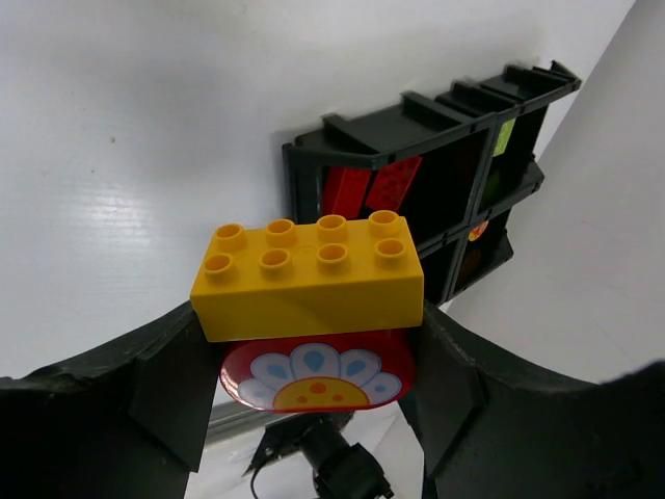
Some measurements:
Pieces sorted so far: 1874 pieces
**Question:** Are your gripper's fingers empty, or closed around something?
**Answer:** closed around something

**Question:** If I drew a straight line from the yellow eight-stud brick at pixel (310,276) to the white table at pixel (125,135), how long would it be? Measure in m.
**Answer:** ~0.191 metres

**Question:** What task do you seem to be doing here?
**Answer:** You seem to be picking up and sorting toy bricks.

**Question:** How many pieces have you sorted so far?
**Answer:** 1874 pieces

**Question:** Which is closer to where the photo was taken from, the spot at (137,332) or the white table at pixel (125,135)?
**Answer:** The spot at (137,332)

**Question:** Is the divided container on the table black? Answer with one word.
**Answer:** Yes

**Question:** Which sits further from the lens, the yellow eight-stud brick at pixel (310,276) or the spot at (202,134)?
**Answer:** The spot at (202,134)

